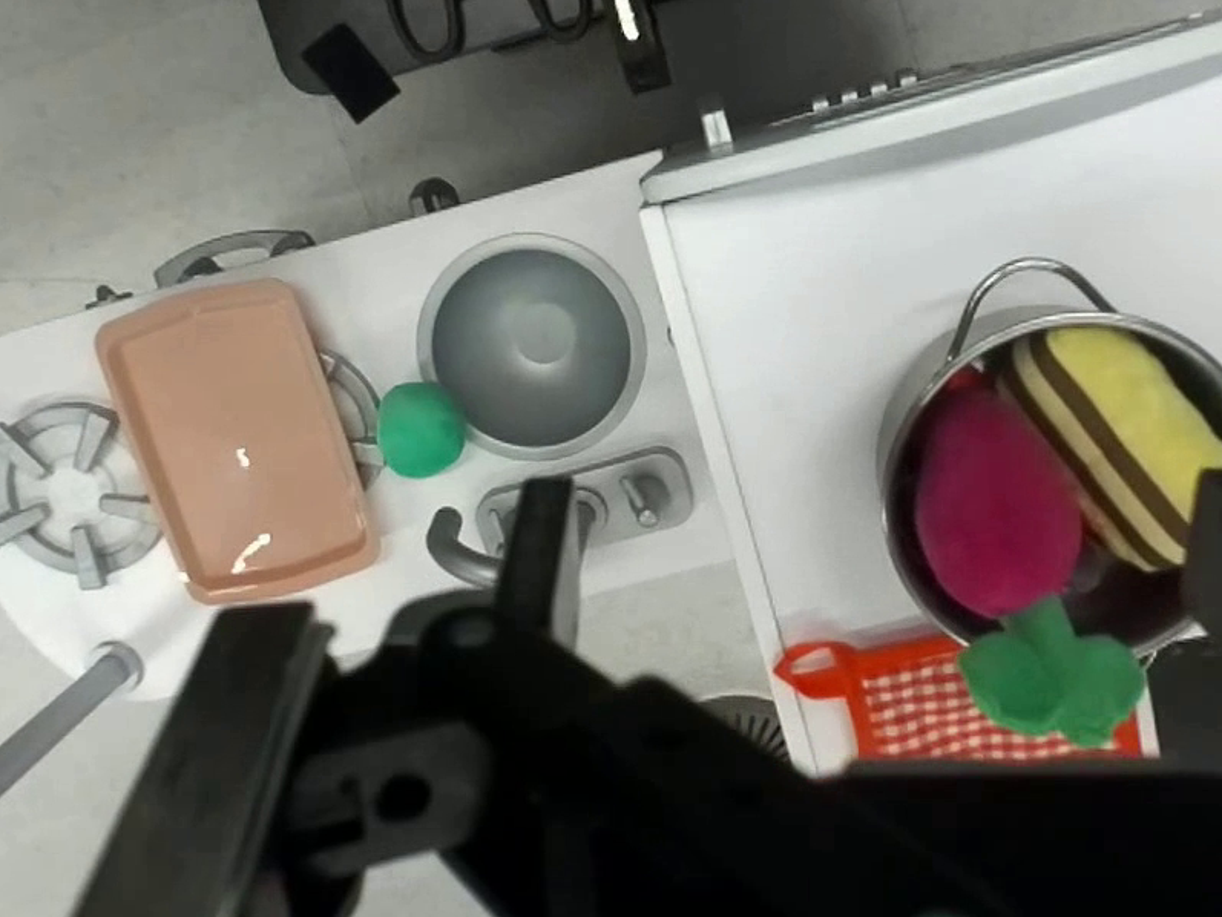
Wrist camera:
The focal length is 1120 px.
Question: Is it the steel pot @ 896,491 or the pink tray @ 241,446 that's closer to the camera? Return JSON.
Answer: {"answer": "steel pot"}

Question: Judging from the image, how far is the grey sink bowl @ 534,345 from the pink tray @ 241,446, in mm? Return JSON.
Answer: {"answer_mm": 219}

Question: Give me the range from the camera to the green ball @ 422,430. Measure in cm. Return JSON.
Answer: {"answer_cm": 76.9}

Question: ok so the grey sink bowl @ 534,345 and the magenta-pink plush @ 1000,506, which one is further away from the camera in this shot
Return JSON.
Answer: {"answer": "grey sink bowl"}

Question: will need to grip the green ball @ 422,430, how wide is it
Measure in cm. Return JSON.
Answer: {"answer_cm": 6.1}

